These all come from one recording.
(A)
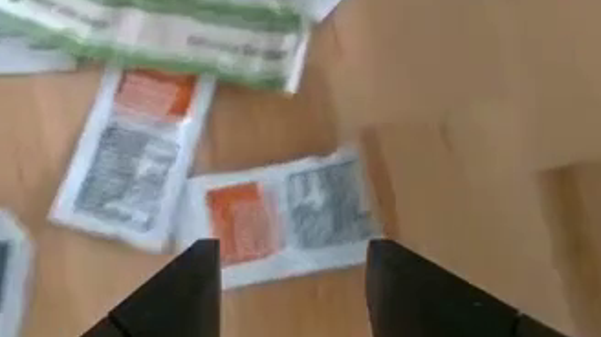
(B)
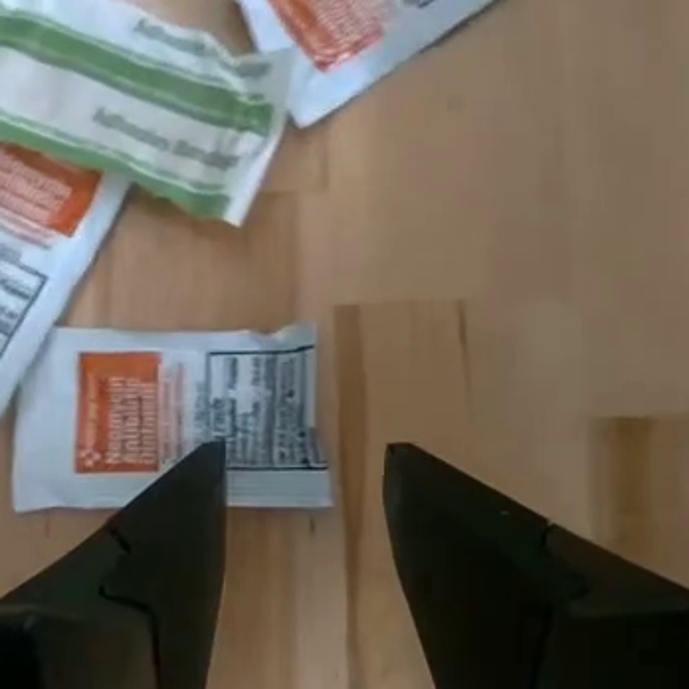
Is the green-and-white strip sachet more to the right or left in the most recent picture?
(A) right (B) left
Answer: (B) left
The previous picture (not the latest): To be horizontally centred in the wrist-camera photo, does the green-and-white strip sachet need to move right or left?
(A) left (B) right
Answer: (B) right
